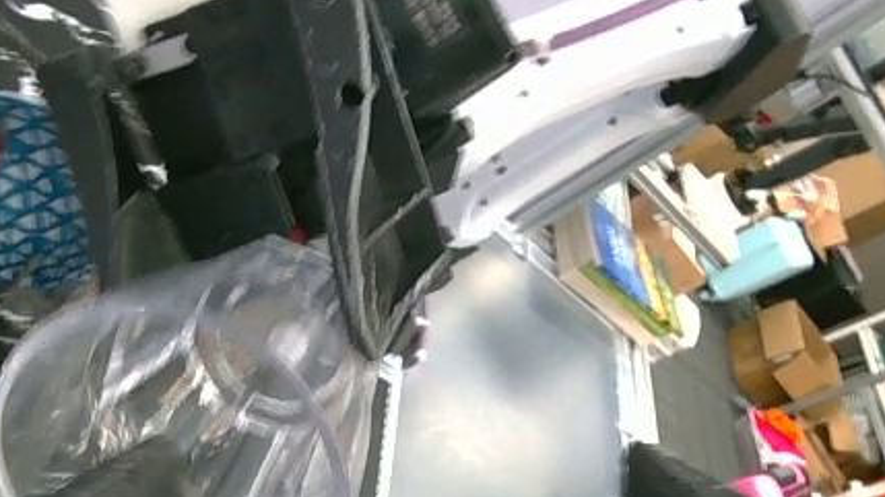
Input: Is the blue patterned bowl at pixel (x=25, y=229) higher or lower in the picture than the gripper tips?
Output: Higher.
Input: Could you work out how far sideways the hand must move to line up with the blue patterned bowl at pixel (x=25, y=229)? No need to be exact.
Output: 23 cm to the left.
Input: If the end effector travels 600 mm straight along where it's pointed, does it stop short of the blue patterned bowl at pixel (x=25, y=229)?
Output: No.
